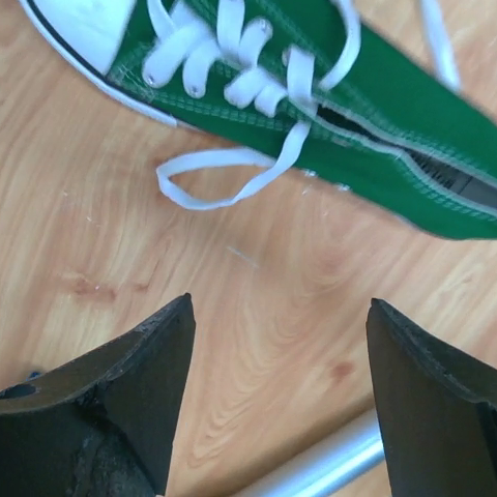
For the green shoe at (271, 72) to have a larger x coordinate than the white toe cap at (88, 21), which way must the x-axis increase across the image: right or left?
right

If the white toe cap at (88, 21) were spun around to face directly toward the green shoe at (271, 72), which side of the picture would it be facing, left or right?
right

